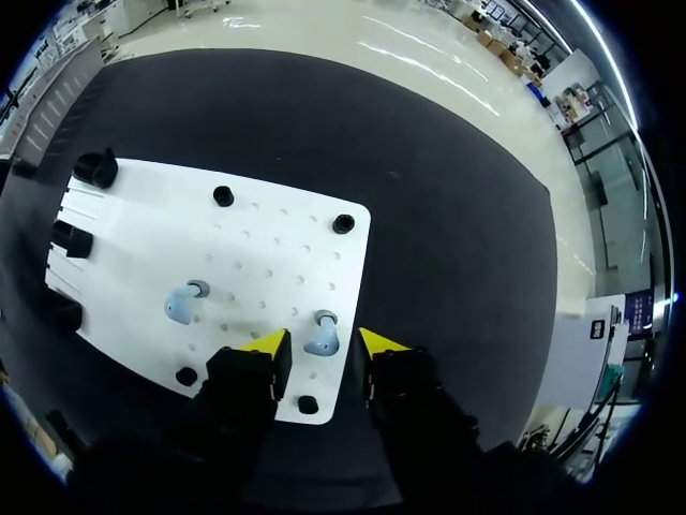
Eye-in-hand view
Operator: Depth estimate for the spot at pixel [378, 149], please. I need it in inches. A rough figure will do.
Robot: 7 in
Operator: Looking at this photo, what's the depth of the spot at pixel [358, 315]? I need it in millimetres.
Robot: 147 mm
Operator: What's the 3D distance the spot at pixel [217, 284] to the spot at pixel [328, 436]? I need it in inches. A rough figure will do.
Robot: 5 in
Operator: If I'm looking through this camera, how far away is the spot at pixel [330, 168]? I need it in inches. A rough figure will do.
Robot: 6 in
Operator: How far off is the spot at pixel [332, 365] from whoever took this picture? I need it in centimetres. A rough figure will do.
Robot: 13 cm
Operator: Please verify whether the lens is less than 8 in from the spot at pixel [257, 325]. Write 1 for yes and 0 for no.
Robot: 1
